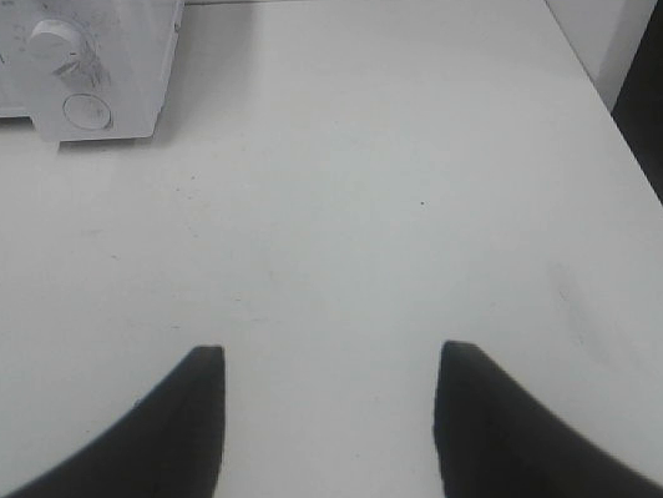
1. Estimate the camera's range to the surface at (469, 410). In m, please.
roughly 0.101 m
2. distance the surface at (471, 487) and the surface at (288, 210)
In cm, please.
roughly 39.8 cm
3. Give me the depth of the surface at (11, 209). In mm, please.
roughly 495 mm
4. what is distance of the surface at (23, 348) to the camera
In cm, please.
roughly 41.5 cm
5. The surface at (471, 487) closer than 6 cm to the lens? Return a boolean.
false
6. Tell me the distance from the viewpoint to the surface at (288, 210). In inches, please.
roughly 19.3 in
